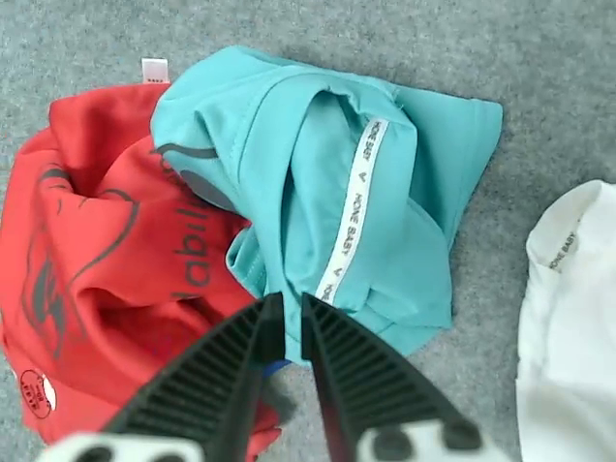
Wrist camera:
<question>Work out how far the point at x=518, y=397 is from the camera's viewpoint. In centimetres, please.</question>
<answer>It's about 26.7 centimetres away.</answer>
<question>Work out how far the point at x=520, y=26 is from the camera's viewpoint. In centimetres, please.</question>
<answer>It's about 27.9 centimetres away.</answer>
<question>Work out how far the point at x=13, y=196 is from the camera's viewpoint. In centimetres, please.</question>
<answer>It's about 29.2 centimetres away.</answer>
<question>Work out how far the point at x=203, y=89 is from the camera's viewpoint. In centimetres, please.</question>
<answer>It's about 21.6 centimetres away.</answer>
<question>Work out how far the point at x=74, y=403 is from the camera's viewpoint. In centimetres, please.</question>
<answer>It's about 27.1 centimetres away.</answer>
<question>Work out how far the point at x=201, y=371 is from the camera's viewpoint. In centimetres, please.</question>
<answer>It's about 9.6 centimetres away.</answer>
